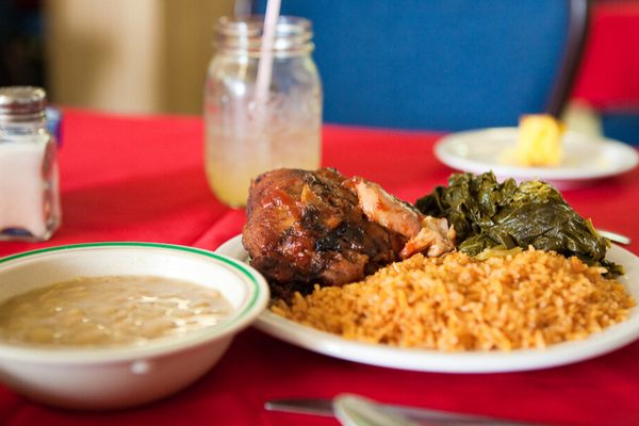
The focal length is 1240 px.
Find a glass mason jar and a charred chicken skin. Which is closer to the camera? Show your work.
Glass mason jar: pixel (256, 118), depth ≈ 84.7 cm
Charred chicken skin: pixel (331, 228), depth ≈ 67.7 cm
Depths: 67.7 < 84.7
Closer: charred chicken skin
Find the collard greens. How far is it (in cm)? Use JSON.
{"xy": [513, 217], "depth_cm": 73.3}
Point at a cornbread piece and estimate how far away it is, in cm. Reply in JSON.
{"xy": [539, 141], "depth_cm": 94.3}
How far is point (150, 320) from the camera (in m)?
0.597
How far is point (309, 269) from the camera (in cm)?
66.7
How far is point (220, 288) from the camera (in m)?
0.628
